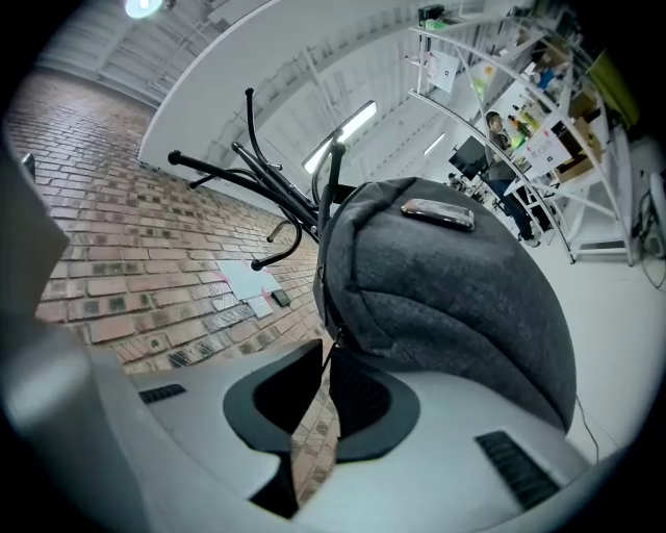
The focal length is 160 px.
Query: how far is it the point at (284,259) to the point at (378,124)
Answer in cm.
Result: 304.1 cm.
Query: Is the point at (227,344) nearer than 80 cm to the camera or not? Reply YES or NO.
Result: YES.
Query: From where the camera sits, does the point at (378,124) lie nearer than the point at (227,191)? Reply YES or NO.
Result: NO.
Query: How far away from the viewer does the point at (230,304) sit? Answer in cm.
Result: 52.0 cm.
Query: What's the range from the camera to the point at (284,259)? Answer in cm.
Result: 112.9 cm.
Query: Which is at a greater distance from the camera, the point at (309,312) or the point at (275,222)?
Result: The point at (275,222).
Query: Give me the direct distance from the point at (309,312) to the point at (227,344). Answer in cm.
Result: 51.5 cm.
